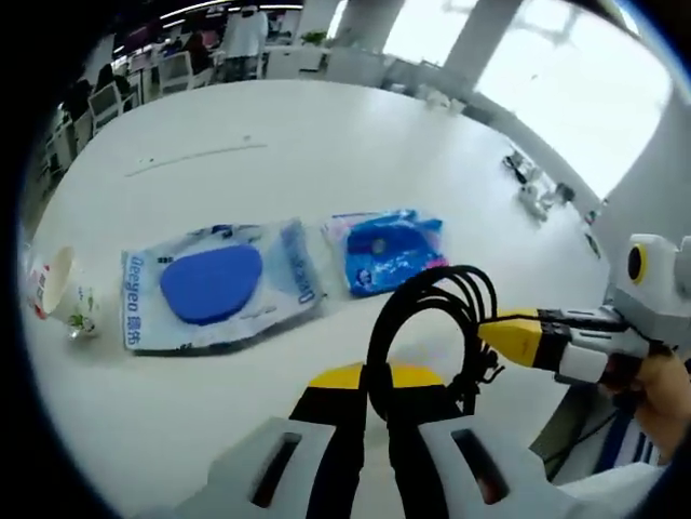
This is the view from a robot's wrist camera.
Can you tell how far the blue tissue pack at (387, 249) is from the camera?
254 mm.
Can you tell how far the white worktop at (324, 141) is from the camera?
376 mm.
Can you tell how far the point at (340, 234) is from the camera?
258 mm.
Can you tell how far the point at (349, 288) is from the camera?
214 mm.
